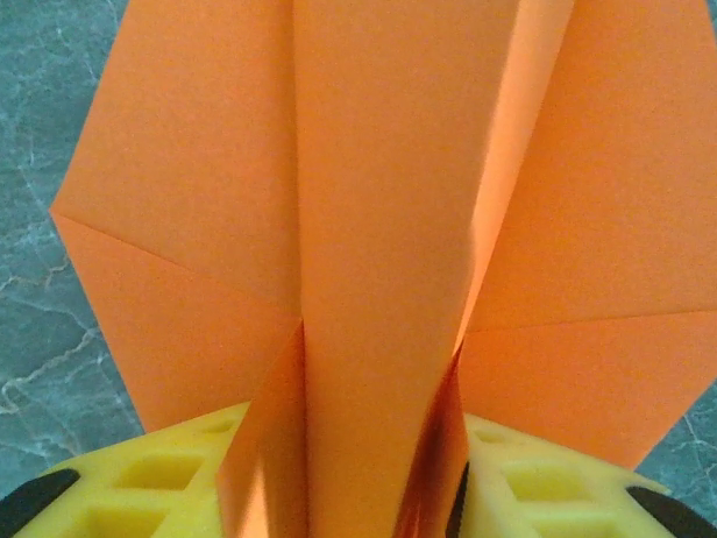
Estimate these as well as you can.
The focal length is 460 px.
What is the distance between the camera and the paper plane @ <377, 220>?
8.4 cm or so.
Could you estimate how far the spot at pixel <611, 394> is from the camera?
Depth: 9.9 cm.
Report the depth value at the spot at pixel <147, 292>.
About 9.2 cm.
